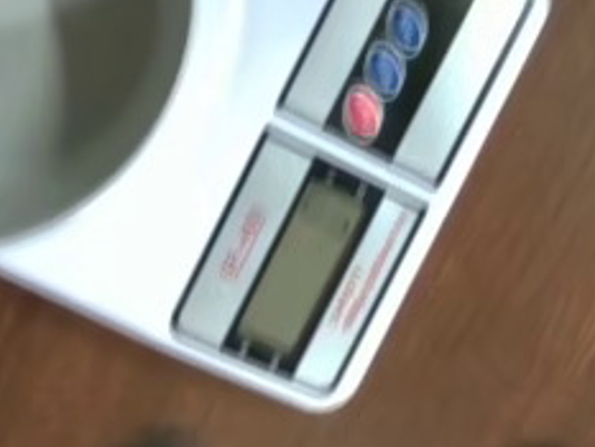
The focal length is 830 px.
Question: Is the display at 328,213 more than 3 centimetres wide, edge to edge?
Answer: no

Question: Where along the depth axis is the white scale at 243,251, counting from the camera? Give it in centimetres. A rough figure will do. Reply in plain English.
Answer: About 25 centimetres.

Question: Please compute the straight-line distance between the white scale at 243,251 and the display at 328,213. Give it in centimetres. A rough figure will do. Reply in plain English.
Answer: ~3 centimetres

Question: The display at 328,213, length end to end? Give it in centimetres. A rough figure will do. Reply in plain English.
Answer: Around 5 centimetres, longest side.

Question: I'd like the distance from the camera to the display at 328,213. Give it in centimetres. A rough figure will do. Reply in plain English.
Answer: About 25 centimetres from the camera.

